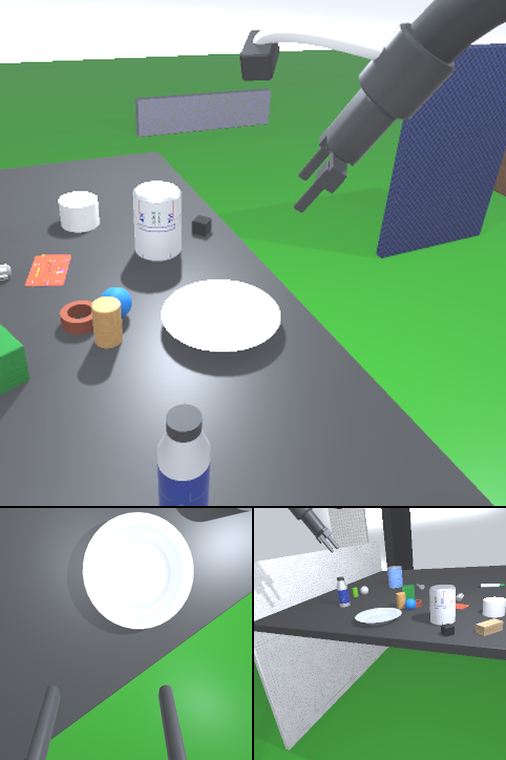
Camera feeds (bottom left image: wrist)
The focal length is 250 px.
the plate at (138, 570) to point (130, 524) dist ... 63 millimeters
point (215, 586) to point (157, 742) dist ... 988 millimeters
point (134, 537) to point (150, 623) dist ... 126 millimeters
